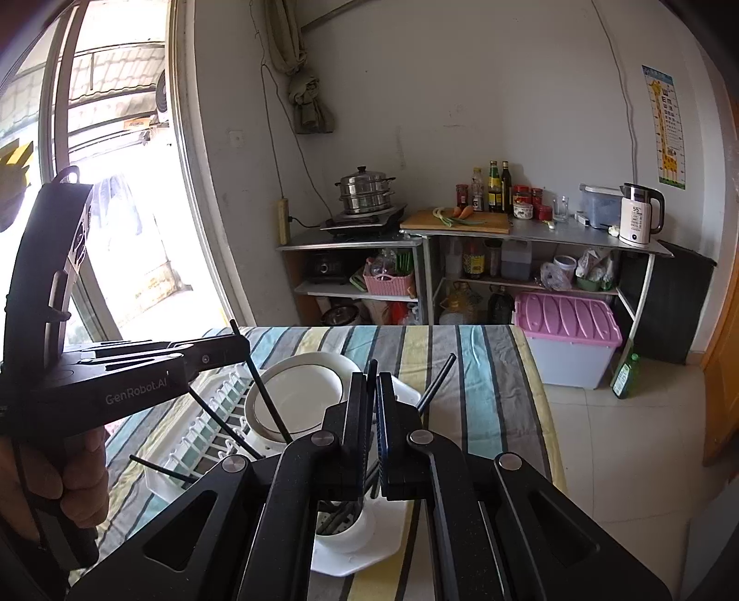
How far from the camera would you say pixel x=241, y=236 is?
Pixel x=241, y=236 has a depth from the camera of 1.180 metres.
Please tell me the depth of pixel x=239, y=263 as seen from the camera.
The z-distance from the camera to pixel x=239, y=263 is 1.194 metres.
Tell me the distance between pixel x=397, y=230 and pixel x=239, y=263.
The vector from pixel x=397, y=230 to pixel x=239, y=263 has a length of 0.738 metres.
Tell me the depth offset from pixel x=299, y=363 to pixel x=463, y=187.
The distance from the camera to pixel x=463, y=187 minus the distance to pixel x=299, y=363 comes out to 0.910 metres.
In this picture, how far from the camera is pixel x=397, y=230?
From the lens, pixel x=397, y=230 is about 1.241 metres away.
